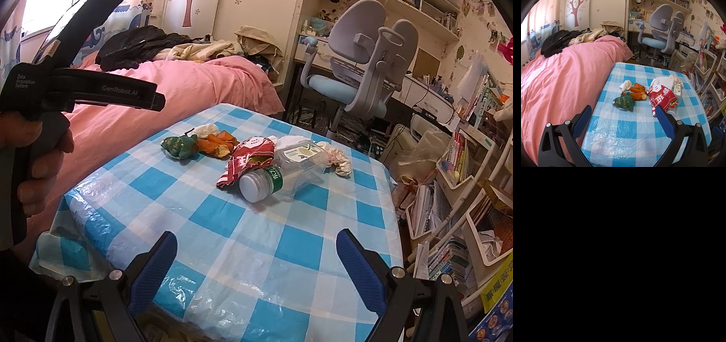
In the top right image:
the white tissue @ (626, 84) real width (millimetres)	35
straight-line distance the green cloth toy @ (624, 101) to the red snack bag @ (663, 97) (millimetres)	133
